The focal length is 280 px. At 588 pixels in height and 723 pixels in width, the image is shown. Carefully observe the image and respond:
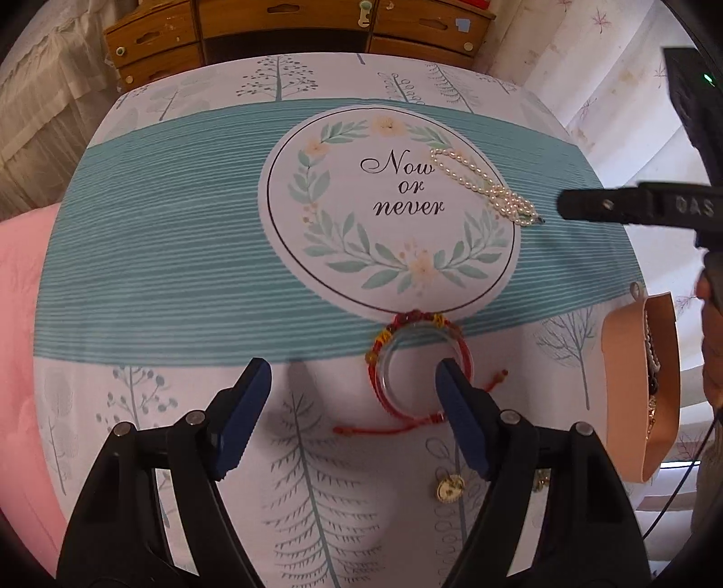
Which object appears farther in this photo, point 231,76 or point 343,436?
point 231,76

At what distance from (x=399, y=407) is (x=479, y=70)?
95.4 centimetres

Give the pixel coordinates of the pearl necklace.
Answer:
(486, 190)

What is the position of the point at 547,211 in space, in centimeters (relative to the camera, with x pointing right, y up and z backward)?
(18.3, 6.9, -21.0)

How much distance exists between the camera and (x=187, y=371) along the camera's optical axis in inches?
5.10

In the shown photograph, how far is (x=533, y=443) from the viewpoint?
57 mm

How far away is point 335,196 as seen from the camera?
0.179 m

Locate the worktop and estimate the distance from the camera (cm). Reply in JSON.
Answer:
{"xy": [180, 253], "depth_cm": 15.3}

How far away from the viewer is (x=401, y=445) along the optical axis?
0.429 ft

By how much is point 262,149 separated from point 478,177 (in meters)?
0.178

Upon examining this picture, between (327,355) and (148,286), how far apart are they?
0.123 m

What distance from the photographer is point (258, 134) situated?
19.4cm

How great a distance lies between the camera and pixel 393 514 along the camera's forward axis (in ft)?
0.376

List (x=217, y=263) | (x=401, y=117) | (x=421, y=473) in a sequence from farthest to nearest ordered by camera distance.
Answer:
(x=401, y=117), (x=217, y=263), (x=421, y=473)

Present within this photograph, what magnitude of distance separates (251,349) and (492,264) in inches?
6.48

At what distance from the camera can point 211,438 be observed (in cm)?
6.5

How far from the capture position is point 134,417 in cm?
11.3

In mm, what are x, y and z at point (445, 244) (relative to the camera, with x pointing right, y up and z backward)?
(61, 27, -177)

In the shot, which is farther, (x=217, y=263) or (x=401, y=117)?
(x=401, y=117)
